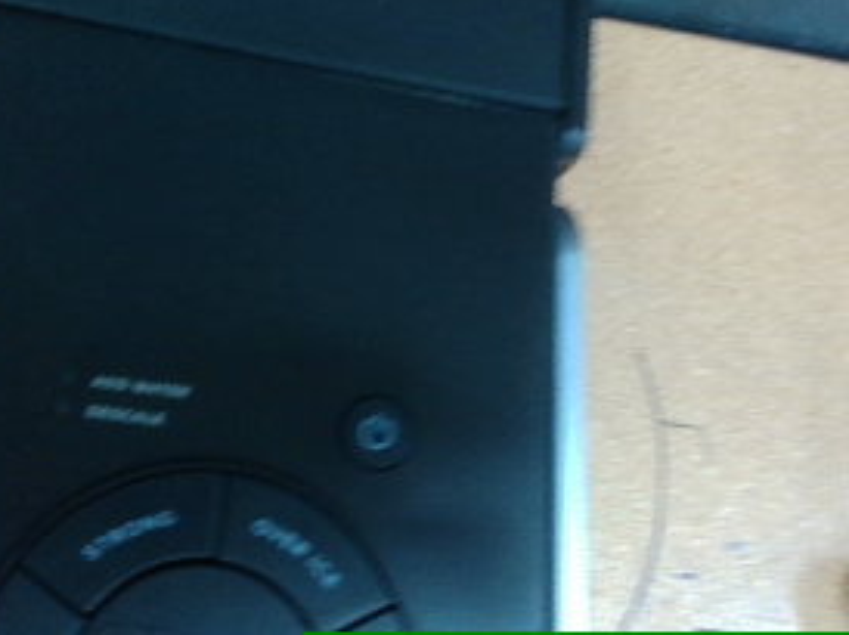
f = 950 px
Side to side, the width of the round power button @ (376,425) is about 1 centimetre.
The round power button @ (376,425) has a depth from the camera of 16 centimetres.
